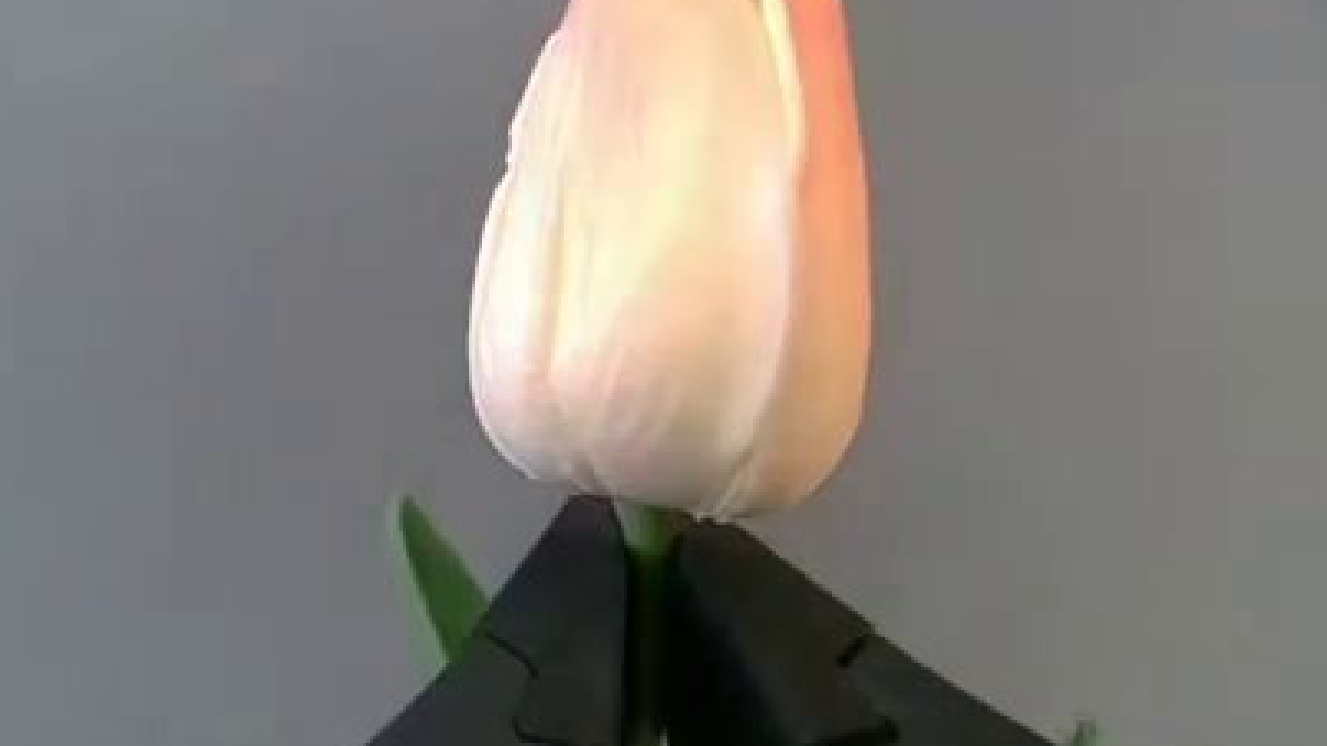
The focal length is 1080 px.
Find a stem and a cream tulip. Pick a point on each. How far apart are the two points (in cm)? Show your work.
Stem: pixel (648, 523), depth ≈ 9.5 cm
Cream tulip: pixel (668, 311), depth ≈ 8.5 cm
Difference across the image ≈ 1.8 cm
Depth difference = 9.5 - 8.5 = 1.0 cm
Distance = sqrt(difference across the image^2 + depth difference^2) = sqrt(1.8^2 + 1.0^2) = 2.1 cm
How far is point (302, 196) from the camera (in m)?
0.14
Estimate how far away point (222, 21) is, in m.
0.14
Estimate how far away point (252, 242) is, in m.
0.14
